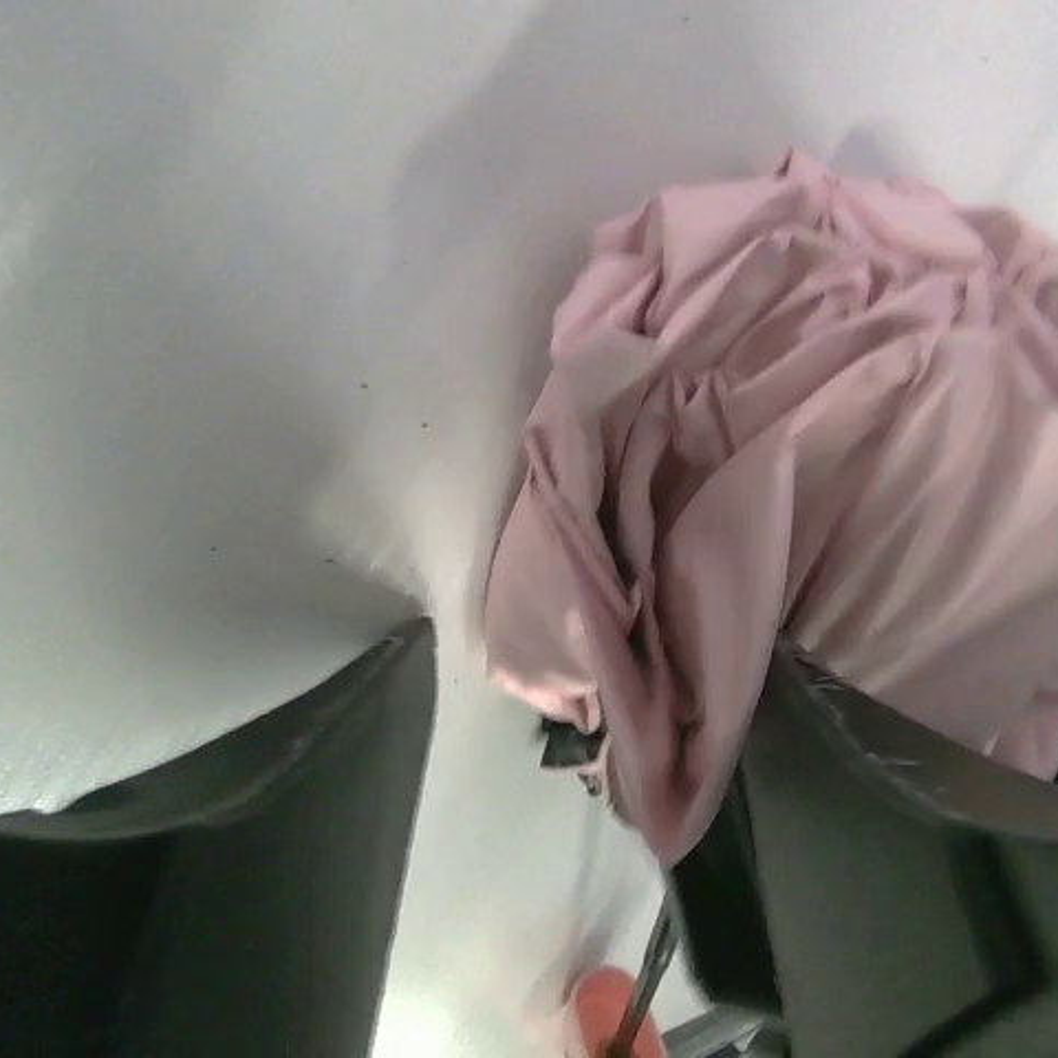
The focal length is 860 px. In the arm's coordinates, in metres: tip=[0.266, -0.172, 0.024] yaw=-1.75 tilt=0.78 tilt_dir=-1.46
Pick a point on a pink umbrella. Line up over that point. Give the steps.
Pink umbrella: at (845, 441)
Going straight down, the gripper lands at: (576, 638)
Error right in the image ≈ 0.036 m
Error up in the image ≈ 0.035 m
Image right, in the arm's axes = (cos(yaw), sin(yaw)) = (cos(-1.75), sin(-1.75)) = (-0.178, -0.984)
Image up, in the arm's axes = (-sin(yaw), cos(yaw)) = (0.984, -0.178)
Move = error right × image right + error up × image up = 0.036 × (-0.178, -0.984) + 0.035 × (0.984, -0.178) = (0.028, -0.042) m
New position = tip + move = (0.266, -0.172) + (0.028, -0.042) = (0.294, -0.214) m
Distance to move = √(0.028² + (-0.042)²) = 0.050 m
Lined up already (within 0.02 m)? 0.050 ≥ 0.02, so no
